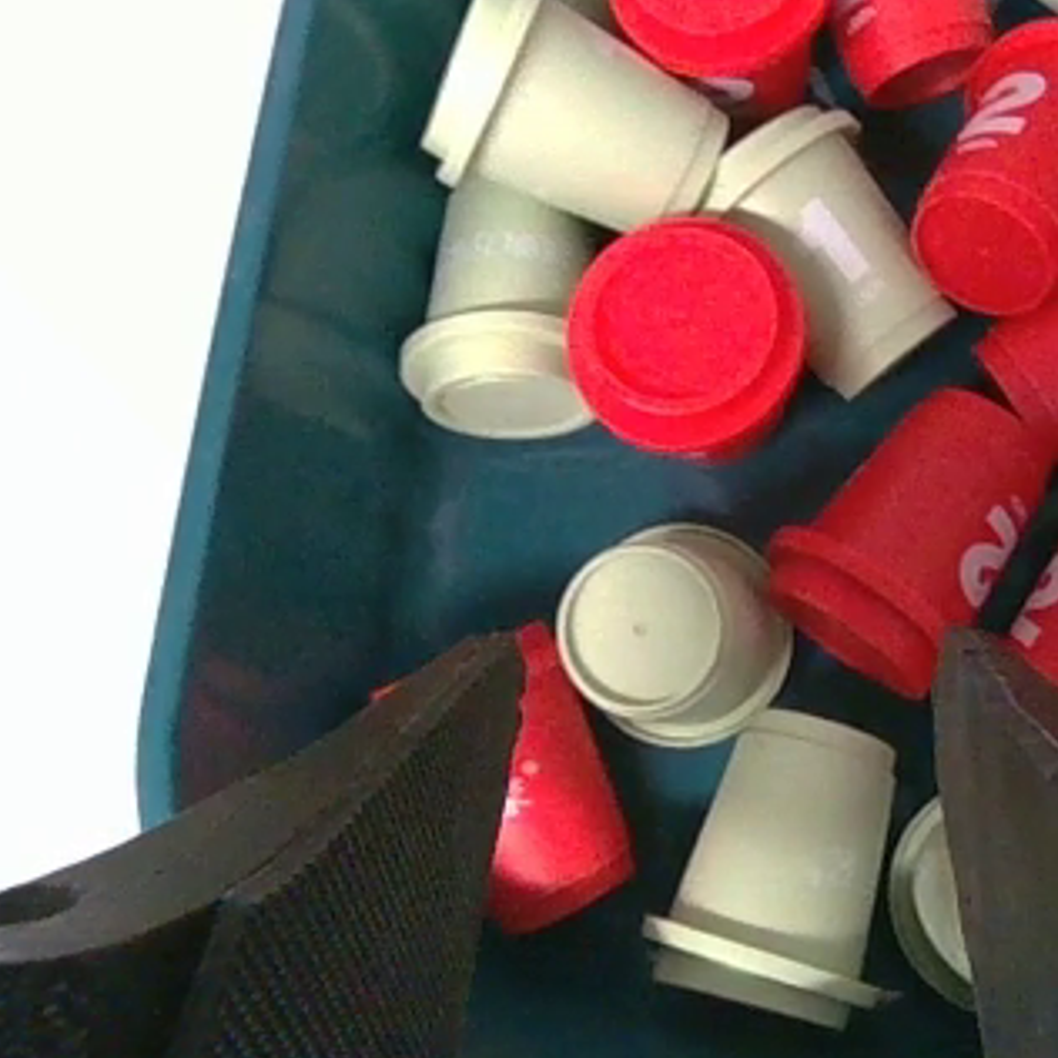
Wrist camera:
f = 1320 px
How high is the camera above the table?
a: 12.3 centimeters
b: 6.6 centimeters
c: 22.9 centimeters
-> c
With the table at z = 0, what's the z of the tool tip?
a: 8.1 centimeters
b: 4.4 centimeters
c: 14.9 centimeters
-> a
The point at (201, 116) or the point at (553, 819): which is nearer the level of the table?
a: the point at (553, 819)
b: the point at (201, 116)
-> b
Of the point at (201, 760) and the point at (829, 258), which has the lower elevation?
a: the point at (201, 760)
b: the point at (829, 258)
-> b
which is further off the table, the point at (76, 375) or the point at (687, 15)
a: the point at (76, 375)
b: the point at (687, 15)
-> b
